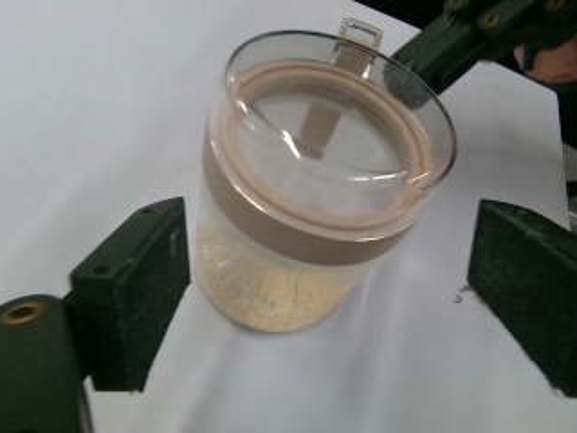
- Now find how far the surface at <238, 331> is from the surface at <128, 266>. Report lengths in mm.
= 121
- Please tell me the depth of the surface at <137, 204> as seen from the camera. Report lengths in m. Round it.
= 0.21
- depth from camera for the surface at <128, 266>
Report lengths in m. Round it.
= 0.07
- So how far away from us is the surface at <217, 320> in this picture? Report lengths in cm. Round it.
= 18
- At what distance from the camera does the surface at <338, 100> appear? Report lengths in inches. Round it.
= 6
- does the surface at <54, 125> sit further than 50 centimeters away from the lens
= no
